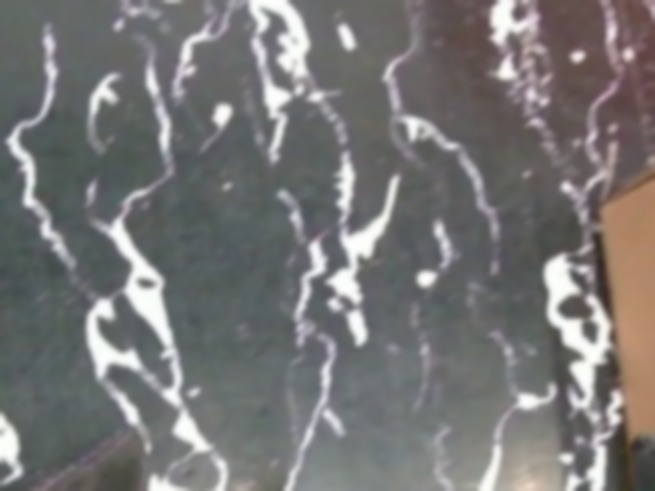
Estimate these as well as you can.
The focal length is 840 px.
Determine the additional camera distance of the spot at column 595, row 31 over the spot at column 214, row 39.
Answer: Around 56 millimeters, I think.
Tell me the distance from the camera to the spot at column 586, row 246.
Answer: Looks like 326 millimeters.
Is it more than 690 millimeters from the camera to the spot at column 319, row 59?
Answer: nope
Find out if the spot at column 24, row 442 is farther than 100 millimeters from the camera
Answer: yep
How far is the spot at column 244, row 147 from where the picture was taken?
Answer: Maybe 295 millimeters.
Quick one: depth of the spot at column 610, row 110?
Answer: Close to 350 millimeters.
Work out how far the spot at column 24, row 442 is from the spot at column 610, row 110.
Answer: About 258 millimeters.
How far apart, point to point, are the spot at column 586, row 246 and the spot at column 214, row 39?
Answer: Approximately 159 millimeters.
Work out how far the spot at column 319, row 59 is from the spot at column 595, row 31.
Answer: Close to 128 millimeters.
